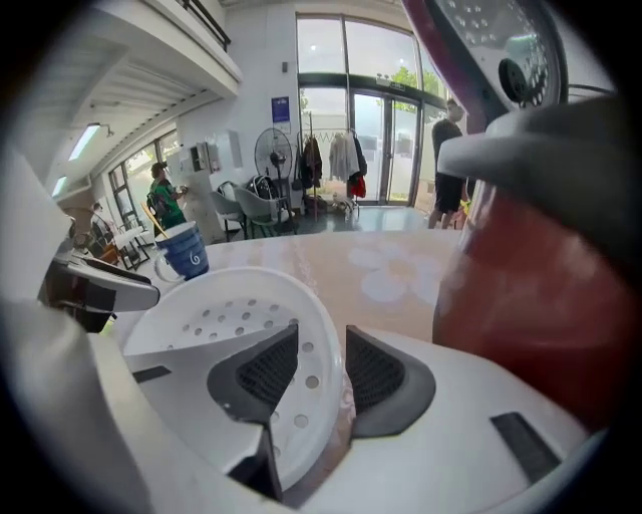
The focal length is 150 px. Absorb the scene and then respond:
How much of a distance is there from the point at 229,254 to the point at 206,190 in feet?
8.81

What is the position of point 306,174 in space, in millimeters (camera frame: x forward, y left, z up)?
(2359, 238, 1336)

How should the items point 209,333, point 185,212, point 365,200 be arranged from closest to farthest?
point 209,333
point 185,212
point 365,200

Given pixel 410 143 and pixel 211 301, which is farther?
pixel 410 143

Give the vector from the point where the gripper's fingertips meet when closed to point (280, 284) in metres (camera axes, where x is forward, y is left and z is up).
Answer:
(0.050, 0.036, 0.021)

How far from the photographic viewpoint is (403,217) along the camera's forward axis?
271.6cm

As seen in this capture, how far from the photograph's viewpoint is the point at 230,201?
1345 millimetres

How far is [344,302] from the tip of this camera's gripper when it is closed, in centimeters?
9.6

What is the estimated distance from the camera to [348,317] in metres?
0.17

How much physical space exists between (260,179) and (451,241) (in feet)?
4.58

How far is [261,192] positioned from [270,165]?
157.0cm

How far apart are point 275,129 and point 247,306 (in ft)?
9.55

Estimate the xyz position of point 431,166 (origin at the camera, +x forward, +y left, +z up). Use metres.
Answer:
(2.732, -2.549, 2.019)

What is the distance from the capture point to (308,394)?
0.12m

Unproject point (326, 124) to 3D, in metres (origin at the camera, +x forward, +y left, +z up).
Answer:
(2.288, -0.107, 2.367)

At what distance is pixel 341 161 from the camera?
2275mm

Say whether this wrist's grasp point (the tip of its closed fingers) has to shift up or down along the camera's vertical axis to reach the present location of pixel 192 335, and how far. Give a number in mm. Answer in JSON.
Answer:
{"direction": "down", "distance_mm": 45}

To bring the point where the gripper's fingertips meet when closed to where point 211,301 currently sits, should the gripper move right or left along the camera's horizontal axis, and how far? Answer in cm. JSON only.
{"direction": "left", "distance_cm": 12.9}

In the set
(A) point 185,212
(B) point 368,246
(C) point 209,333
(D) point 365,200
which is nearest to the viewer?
(C) point 209,333

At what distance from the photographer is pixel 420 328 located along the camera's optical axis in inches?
5.94

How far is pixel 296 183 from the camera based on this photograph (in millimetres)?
2537

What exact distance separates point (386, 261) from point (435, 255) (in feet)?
0.39

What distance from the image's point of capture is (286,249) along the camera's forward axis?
1.006ft

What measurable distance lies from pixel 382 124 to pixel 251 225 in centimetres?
308.0

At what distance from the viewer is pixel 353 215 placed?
8.971ft

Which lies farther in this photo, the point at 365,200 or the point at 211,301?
the point at 365,200

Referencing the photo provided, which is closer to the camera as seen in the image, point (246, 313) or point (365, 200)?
point (246, 313)
